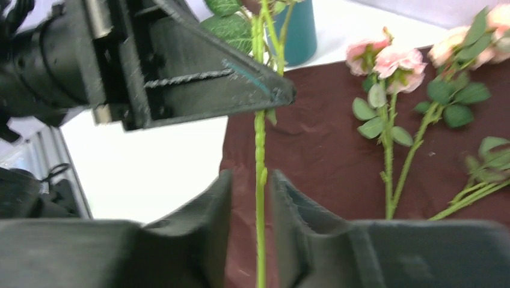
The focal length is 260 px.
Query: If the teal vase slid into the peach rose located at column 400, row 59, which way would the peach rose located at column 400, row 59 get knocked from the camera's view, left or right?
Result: right
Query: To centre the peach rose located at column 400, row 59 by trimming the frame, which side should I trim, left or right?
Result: left
